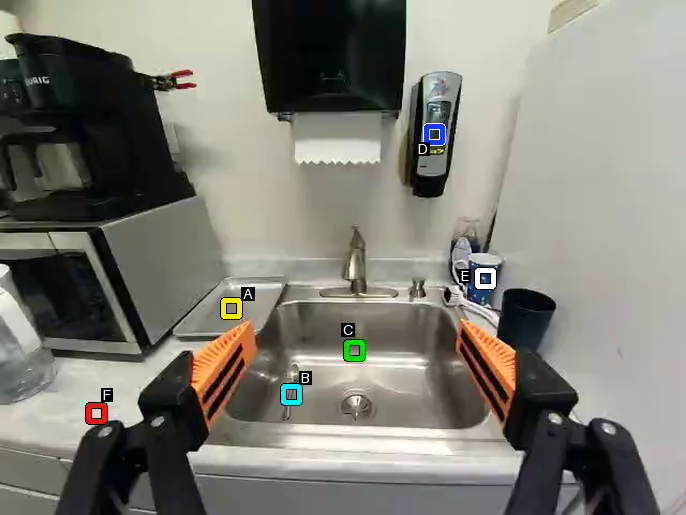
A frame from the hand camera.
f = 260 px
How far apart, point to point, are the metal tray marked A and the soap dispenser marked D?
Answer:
0.763 m
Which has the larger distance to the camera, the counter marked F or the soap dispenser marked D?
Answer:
The soap dispenser
